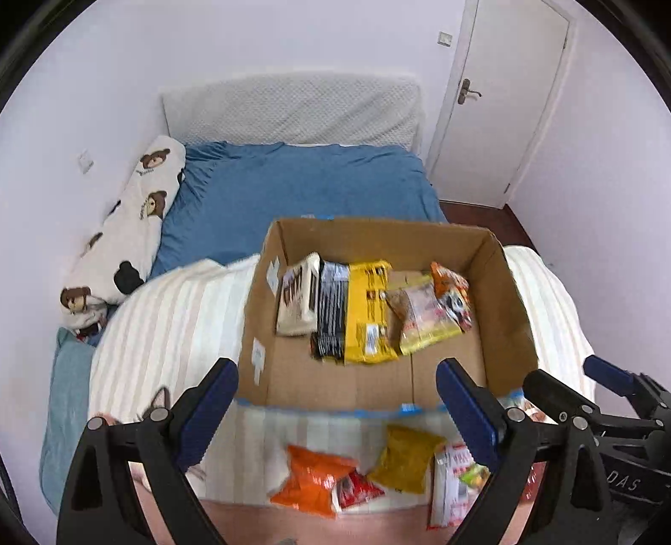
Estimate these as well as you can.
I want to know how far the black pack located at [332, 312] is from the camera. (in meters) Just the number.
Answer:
0.346
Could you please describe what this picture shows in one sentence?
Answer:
An open cardboard box holding several packaged items sits on a bed, with more colourful packets lying in front of it and dark gripper jaws reaching in from the lower corners.
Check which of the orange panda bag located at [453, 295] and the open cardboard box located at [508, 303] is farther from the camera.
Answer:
orange panda bag
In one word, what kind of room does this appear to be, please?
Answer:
Bedroom
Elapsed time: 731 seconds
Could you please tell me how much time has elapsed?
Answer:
The elapsed time is 731 seconds.
